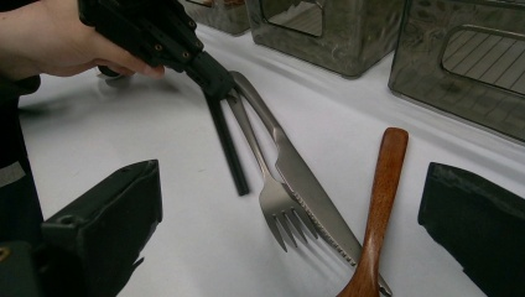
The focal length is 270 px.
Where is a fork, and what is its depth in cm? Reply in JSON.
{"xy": [282, 210], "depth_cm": 16.5}
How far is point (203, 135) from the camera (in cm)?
23.1
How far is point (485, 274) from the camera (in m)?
0.07
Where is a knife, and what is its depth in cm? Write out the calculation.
Location: (311, 194)
Edge pixels: (281, 176), (304, 160)
Apparent size = √((304 − 281)² + (176 − 160)²) = 28 px
Physical size ≈ 1.9 cm
Depth = focal length × physical size / apparent size = 270 × 1.9 / 28 = 18.3 cm
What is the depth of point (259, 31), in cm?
30.4
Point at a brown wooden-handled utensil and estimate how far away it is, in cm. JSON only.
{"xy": [383, 185], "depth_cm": 16.0}
